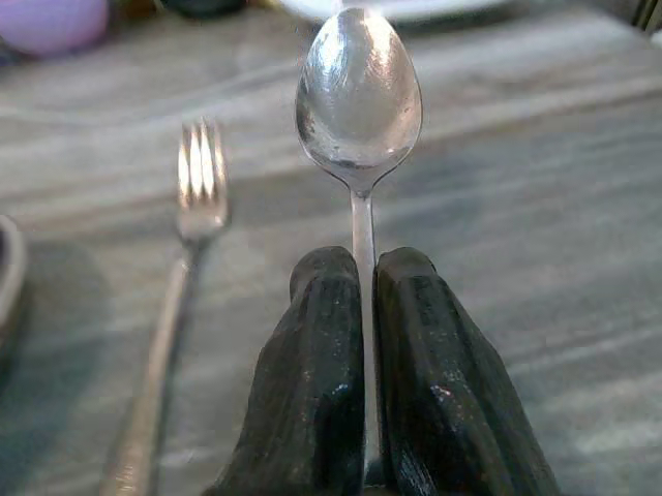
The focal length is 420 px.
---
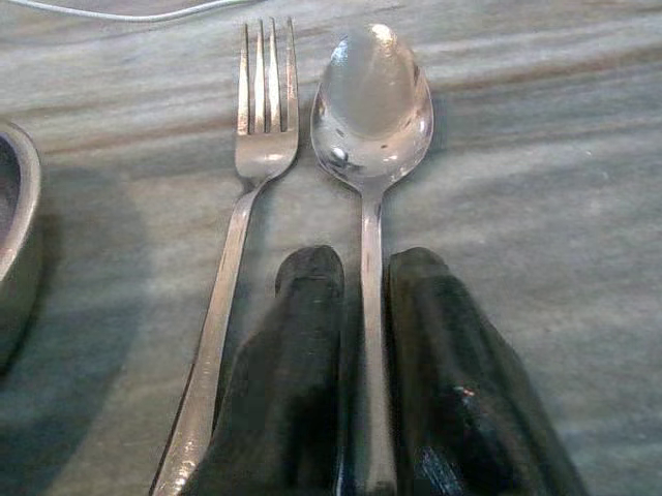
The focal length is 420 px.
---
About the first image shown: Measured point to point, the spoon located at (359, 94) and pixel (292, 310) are 78 mm apart.
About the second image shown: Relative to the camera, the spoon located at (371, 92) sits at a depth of 129 mm.
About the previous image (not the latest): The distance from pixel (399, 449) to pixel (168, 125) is 236 mm.
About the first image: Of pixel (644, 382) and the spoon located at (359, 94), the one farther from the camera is the spoon located at (359, 94).
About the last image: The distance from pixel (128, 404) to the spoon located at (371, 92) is 106 mm.
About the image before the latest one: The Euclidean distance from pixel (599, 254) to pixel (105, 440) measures 151 mm.
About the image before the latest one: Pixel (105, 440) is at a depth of 107 mm.
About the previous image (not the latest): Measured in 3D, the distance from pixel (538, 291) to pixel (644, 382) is 33 mm.
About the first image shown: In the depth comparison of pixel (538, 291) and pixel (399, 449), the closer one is pixel (399, 449).
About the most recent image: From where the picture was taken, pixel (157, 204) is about 124 mm away.
